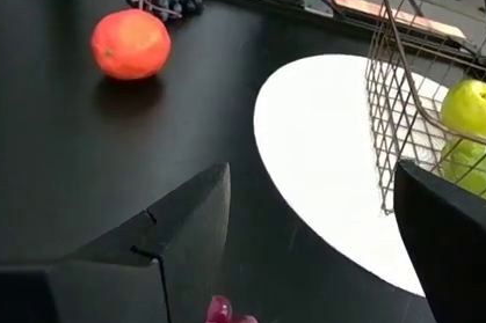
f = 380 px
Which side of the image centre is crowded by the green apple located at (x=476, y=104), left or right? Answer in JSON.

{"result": "right"}

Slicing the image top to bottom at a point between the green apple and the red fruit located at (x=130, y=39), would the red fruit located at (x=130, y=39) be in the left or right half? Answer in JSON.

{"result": "left"}

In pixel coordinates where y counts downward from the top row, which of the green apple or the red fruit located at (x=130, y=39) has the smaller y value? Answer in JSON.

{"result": "the red fruit"}

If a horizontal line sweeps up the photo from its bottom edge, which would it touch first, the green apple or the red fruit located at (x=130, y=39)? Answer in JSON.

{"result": "the green apple"}

